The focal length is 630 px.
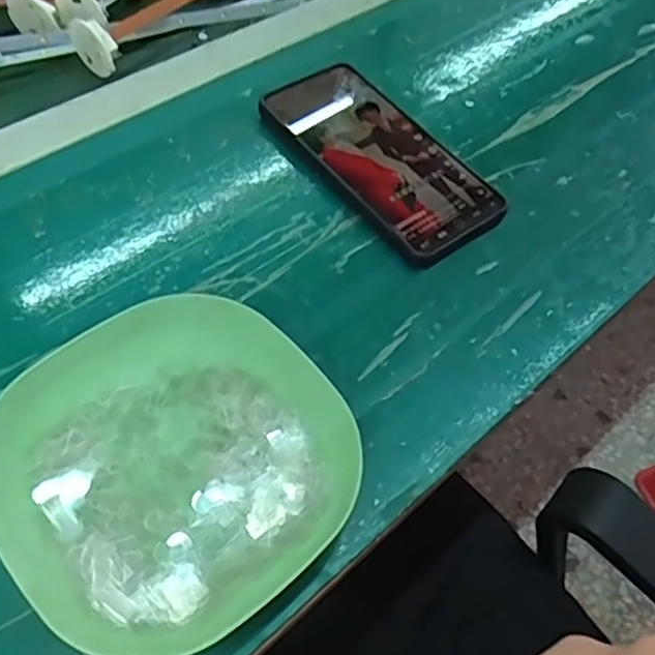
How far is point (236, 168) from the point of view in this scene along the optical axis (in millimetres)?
398

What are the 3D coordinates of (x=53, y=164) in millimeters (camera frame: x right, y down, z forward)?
(-168, -100, 389)

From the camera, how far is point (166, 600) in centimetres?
25.2

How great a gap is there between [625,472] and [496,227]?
91.0cm

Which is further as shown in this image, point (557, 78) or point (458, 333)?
point (557, 78)

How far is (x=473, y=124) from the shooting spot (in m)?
0.441

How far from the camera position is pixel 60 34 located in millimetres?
455

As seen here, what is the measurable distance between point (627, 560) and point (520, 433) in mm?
715

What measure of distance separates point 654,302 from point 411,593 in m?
1.082

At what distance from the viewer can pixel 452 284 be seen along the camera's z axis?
1.183ft

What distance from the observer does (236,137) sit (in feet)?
1.363

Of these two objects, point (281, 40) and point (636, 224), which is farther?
point (281, 40)

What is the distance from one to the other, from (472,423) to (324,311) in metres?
0.097

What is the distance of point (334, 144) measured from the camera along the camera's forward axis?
40.2 cm

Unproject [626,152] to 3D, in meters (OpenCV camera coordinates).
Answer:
(0.204, -0.119, 0.433)

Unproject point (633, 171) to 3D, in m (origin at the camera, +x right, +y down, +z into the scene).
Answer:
(0.204, -0.104, 0.422)

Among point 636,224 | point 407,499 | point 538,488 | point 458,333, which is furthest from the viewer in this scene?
point 538,488

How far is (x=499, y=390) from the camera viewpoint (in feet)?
1.066

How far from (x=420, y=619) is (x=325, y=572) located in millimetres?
230

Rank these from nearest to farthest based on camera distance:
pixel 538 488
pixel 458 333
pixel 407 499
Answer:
1. pixel 407 499
2. pixel 458 333
3. pixel 538 488

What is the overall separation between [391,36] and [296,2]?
8.9cm

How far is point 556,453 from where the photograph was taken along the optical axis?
1135 mm

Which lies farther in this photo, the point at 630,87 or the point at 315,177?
the point at 630,87
